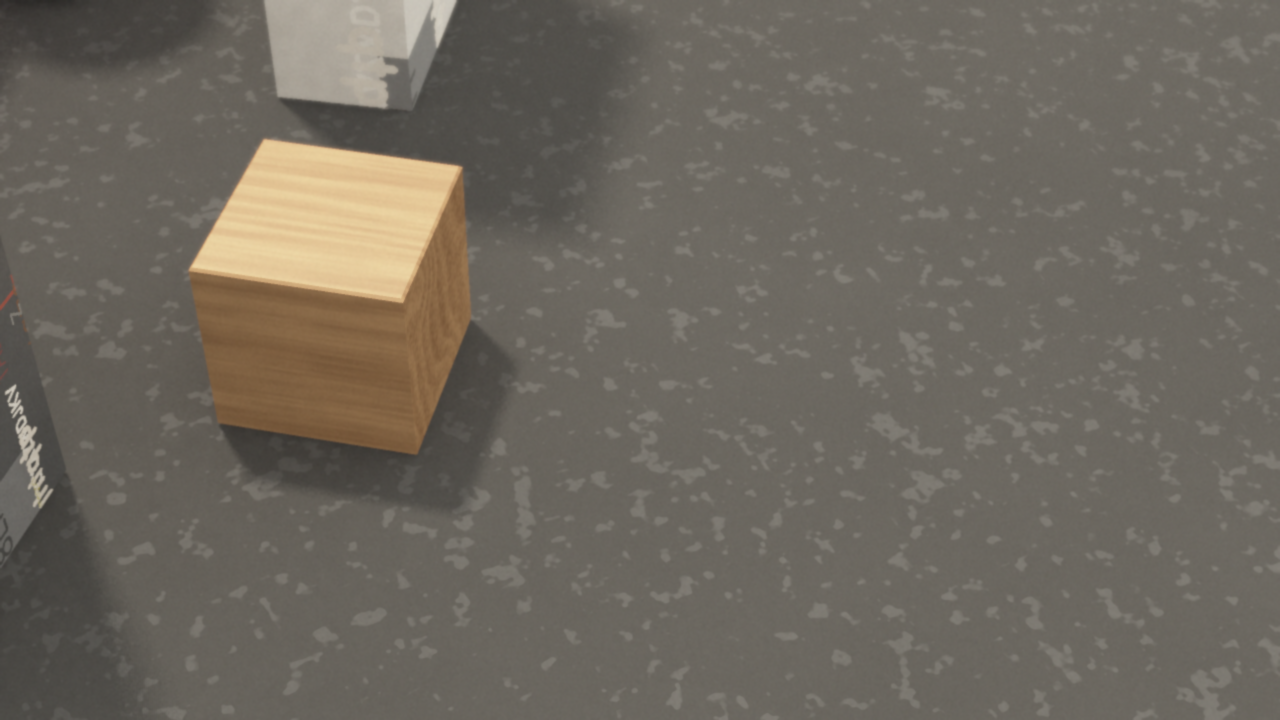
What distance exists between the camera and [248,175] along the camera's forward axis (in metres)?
0.404

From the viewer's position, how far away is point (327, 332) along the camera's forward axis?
15.20 inches

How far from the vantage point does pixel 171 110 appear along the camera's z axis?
0.496 meters

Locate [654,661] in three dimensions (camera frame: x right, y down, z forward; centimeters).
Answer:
(0.3, 5.9, 36.8)

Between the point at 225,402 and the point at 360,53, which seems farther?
the point at 360,53

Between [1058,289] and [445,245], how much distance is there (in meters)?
0.150

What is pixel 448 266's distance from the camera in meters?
0.409

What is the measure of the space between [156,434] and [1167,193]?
0.842ft

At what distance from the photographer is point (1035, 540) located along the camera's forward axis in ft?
1.289

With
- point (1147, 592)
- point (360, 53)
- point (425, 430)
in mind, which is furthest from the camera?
point (360, 53)

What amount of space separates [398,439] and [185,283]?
0.079 metres

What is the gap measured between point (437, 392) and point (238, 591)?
0.215 feet

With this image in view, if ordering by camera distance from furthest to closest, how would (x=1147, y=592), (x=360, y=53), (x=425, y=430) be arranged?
(x=360, y=53), (x=425, y=430), (x=1147, y=592)

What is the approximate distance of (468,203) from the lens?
1.543 feet

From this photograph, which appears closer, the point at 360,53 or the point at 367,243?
the point at 367,243

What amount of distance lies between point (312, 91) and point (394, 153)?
1.26 inches

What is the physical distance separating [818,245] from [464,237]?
3.65 inches

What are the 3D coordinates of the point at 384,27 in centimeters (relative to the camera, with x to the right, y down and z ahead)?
(-6.5, -8.5, 48.0)

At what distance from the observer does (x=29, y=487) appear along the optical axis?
0.387 metres

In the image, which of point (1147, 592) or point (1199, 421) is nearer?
point (1147, 592)

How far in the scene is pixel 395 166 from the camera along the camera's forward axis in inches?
16.03

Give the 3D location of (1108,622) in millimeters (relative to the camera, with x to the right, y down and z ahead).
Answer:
(94, 53, 377)

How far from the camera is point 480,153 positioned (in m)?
0.485
